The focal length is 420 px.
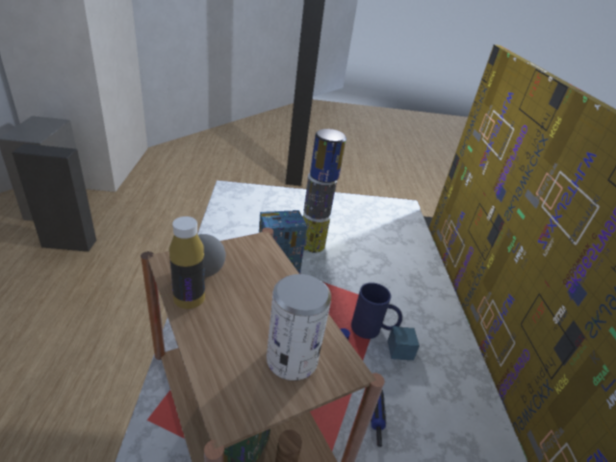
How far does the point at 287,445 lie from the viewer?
632 millimetres

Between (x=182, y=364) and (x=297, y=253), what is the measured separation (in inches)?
13.20

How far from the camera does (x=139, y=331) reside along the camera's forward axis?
6.366 ft

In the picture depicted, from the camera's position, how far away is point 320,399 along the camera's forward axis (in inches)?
19.52

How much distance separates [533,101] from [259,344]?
32.71 inches

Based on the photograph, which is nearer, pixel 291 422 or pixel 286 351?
pixel 286 351

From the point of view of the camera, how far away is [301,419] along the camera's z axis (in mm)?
734

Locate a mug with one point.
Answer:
(372, 313)

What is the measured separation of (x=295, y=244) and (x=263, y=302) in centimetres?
32.8

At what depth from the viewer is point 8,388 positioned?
163.7cm

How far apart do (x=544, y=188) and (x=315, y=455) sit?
69.8 centimetres

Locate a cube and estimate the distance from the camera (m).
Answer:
(402, 343), 0.852 m

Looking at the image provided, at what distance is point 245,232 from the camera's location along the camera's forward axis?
3.859 ft

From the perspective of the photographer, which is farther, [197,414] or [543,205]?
[543,205]

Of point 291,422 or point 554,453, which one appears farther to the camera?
point 554,453

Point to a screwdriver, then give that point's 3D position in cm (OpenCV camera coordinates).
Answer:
[379, 419], at (12.4, 32.9, 73.1)

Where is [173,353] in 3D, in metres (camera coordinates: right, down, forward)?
(-0.264, 0.240, 0.810)

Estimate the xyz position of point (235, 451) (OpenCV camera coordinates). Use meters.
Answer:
(-0.110, 0.332, 0.626)

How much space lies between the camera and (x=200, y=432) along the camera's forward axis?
2.269 ft

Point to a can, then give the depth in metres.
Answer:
(319, 198), 1.032 metres

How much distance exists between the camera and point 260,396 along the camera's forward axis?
0.490 meters
